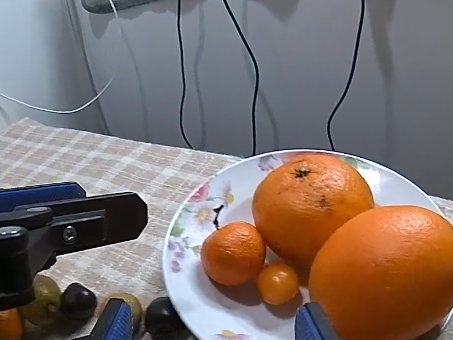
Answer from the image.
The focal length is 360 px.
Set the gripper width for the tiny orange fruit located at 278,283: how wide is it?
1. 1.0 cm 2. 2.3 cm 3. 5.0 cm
2.

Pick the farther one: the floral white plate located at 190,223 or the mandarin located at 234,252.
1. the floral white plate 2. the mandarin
1.

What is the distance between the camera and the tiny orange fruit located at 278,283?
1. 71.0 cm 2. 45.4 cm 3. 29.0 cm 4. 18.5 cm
4.

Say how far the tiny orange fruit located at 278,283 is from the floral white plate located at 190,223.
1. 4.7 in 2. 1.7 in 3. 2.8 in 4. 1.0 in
3.

